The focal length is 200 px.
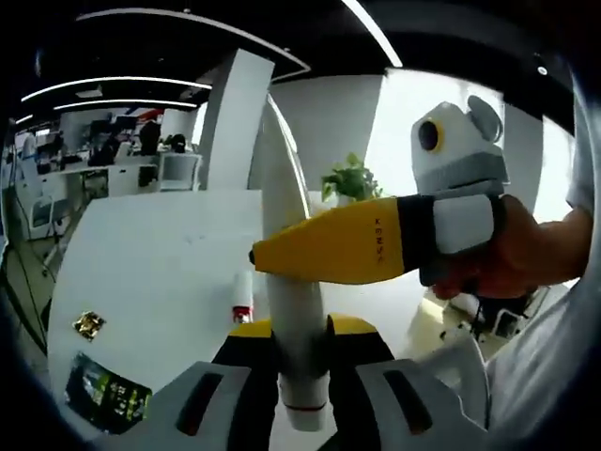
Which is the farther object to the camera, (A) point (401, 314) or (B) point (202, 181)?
(B) point (202, 181)

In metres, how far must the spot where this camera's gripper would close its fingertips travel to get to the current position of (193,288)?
0.34

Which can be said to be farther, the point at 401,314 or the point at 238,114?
the point at 238,114

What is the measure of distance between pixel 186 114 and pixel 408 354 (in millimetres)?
6657

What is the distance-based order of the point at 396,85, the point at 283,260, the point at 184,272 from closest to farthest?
the point at 283,260
the point at 184,272
the point at 396,85

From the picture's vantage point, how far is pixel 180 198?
853 mm

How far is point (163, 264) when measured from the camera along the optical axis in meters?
0.39

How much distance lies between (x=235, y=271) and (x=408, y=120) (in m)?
2.61

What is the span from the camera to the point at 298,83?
2.99 meters

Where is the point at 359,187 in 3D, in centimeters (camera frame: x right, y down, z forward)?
(31.4, -21.8, 109.9)

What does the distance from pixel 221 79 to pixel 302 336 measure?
3.39 meters

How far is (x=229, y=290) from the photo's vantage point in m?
0.39

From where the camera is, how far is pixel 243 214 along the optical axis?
85.0 cm

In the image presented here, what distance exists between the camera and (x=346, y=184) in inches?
43.67

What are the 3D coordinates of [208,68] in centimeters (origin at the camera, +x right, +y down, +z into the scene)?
(-200.9, -328.1, 281.2)

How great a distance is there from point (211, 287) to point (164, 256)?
0.585 ft

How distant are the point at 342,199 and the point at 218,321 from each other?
97.9 centimetres

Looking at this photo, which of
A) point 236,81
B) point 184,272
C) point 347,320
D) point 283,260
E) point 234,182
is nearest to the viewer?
point 283,260

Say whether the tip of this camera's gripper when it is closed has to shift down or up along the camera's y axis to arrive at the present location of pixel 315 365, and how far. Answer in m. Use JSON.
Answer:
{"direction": "down", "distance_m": 0.018}

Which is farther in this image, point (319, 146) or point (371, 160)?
point (319, 146)

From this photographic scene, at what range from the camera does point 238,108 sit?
8.079 feet

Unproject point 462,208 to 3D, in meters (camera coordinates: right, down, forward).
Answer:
(0.056, -0.006, 0.054)

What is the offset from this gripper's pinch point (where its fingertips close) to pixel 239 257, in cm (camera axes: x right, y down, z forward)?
(-17.4, 3.8, 39.8)

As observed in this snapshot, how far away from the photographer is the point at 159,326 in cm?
24.0

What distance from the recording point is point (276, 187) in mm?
84

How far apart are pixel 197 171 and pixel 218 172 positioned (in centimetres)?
90.5

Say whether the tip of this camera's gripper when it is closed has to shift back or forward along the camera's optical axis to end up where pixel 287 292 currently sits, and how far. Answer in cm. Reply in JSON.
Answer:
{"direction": "back", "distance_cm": 4.1}
